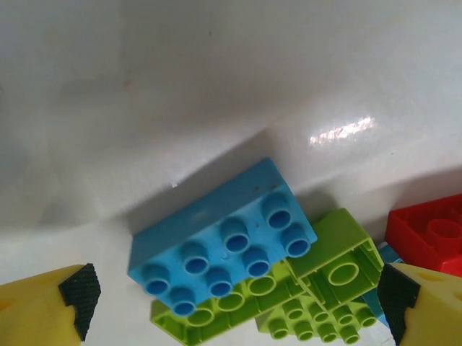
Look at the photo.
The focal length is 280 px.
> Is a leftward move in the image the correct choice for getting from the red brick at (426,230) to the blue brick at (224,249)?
yes
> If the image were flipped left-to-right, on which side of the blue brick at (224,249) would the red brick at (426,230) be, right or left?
left
